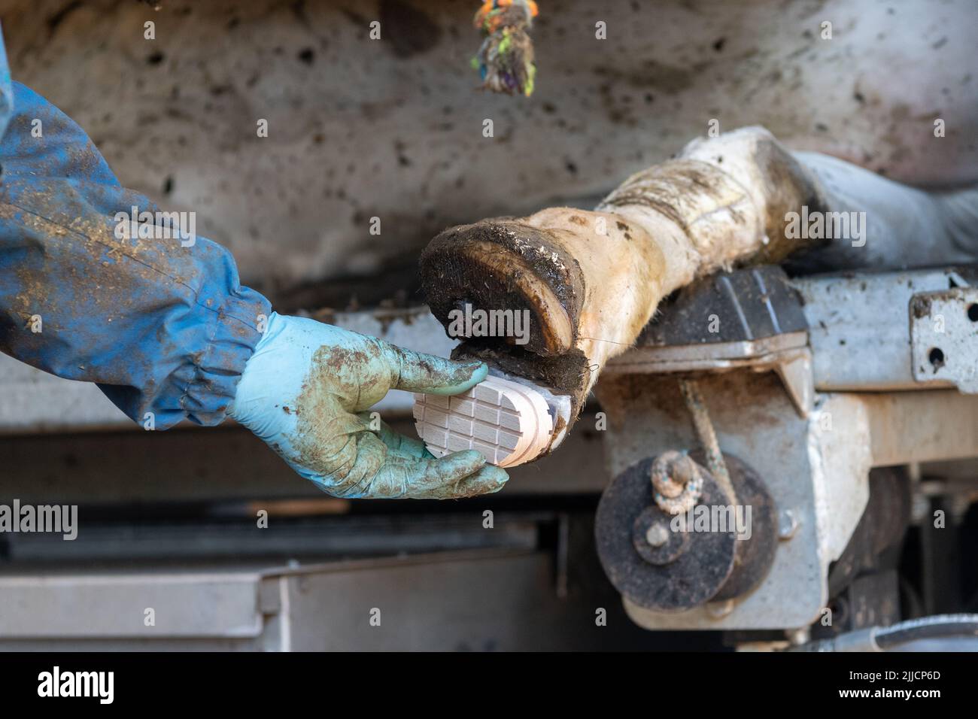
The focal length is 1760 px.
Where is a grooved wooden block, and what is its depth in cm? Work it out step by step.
Location: (486, 422)
Endpoints: (414, 420), (553, 425)
Apparent size = √((553 − 414)² + (425 − 420)²) = 139 px
Actual size ≈ 9.0 cm
Distance = focal length × actual size ÷ apparent size = 1760 × 9.0 ÷ 139 = 114.0 cm
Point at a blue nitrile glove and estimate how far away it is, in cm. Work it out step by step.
Location: (335, 418)
Endpoints: (247, 361), (502, 484)
Apparent size = √((502 − 247)² + (484 − 361)²) = 283 px
Actual size ≈ 18.0 cm
Distance = focal length × actual size ÷ apparent size = 1760 × 18.0 ÷ 283 = 111.9 cm
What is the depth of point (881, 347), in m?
1.402
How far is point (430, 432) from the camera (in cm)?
118.4
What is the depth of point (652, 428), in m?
1.464
